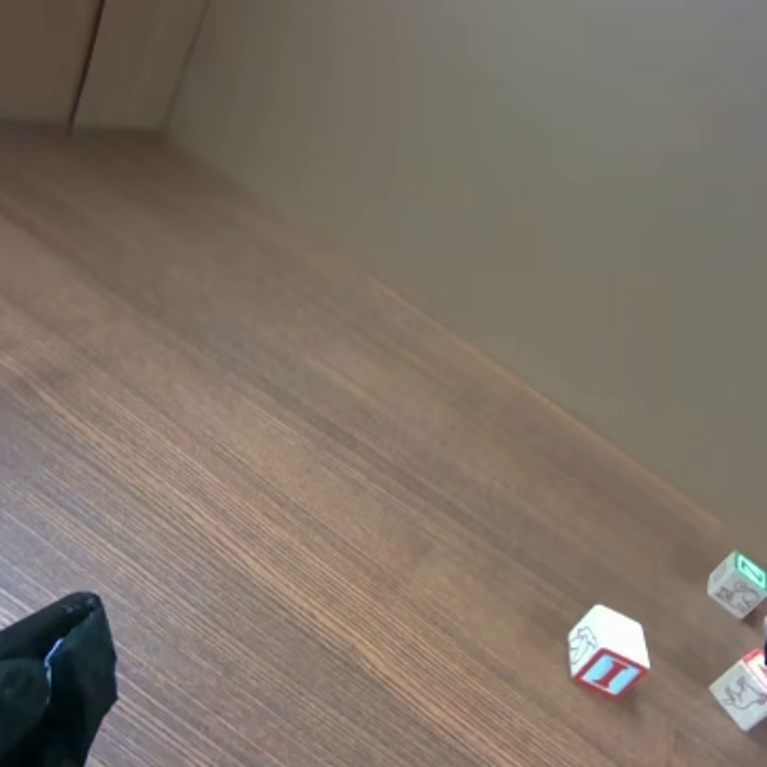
For a two-finger grasp, how wide is the red-marked cube at x=608, y=650 (millimeters)? Use a full sentence. Answer: To fit around the red-marked cube at x=608, y=650, the fingers should spread 45 mm.
distance camera the red-marked cube at x=608, y=650
Answer in millimeters. Use a full sentence. Answer: From where the picture was taken, the red-marked cube at x=608, y=650 is about 351 mm away.
If I'm looking through this camera, how far away is the green-faced cube at x=740, y=578 (millimeters)? Use a full sentence. Answer: Relative to the camera, the green-faced cube at x=740, y=578 sits at a depth of 492 mm.
